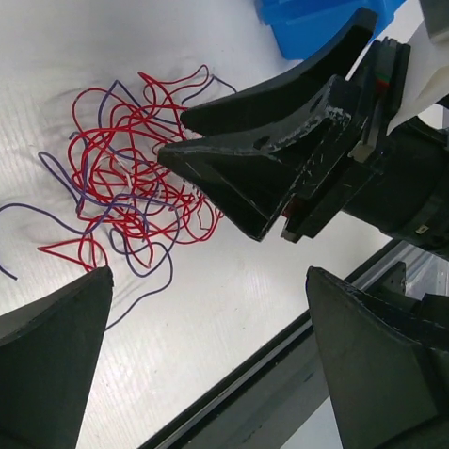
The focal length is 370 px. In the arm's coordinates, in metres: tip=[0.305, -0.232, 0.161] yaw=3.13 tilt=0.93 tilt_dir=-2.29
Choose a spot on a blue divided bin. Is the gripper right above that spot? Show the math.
Blue divided bin: pixel (302, 24)
Spot straight below the gripper: (73, 220)
Error right in the image ≈ 0.191 m
Error up in the image ≈ 0.151 m
Image right, in the arm's axes = (cos(yaw), sin(yaw)) = (cos(3.13), sin(3.13)) = (-1.000, 0.012)
Image up, in the arm's axes = (-sin(yaw), cos(yaw)) = (-0.012, -1.000)
Move = error right * image right + error up * image up = 0.191 * (-1.000, 0.012) + 0.151 * (-0.012, -1.000) = (-0.193, -0.149) m
New position = tip + move = (0.305, -0.232) + (-0.193, -0.149) = (0.112, -0.381) m
Distance to move = sqrt((-0.193)^2 + (-0.149)^2) = 0.244 m
Lined up (within 0.02 m)? 0.244 >= 0.02, so no
